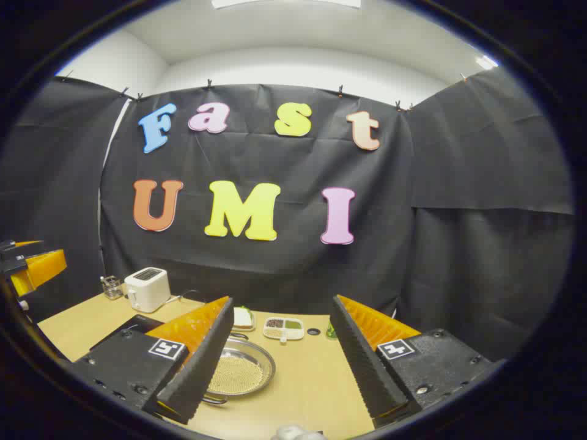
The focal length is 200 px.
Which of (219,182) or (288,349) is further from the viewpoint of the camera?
(219,182)

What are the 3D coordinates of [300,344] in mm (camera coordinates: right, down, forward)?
(34, 502, 573)

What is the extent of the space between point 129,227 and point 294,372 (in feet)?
3.517

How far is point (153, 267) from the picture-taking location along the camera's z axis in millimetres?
828

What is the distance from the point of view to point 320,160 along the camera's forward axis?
0.937 metres

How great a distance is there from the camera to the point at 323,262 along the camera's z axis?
36.80 inches

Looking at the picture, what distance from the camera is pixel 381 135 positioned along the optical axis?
924 millimetres

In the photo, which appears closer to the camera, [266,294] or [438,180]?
[438,180]

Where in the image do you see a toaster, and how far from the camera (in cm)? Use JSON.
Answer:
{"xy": [148, 289], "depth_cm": 58.8}

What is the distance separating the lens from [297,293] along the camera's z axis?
933 mm

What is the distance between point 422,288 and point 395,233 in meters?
0.349

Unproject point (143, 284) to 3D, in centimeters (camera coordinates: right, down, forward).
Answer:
(-58.9, 28.9, 57.6)

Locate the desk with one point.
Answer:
(315, 379)

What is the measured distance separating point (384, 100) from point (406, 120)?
0.207m

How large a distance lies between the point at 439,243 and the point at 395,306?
495 mm

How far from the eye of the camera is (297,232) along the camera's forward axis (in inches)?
36.90

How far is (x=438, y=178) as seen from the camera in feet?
2.365

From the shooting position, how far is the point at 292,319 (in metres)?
0.734

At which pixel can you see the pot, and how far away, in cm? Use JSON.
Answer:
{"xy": [241, 371], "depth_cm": 39.9}

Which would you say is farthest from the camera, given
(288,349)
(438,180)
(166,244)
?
(166,244)
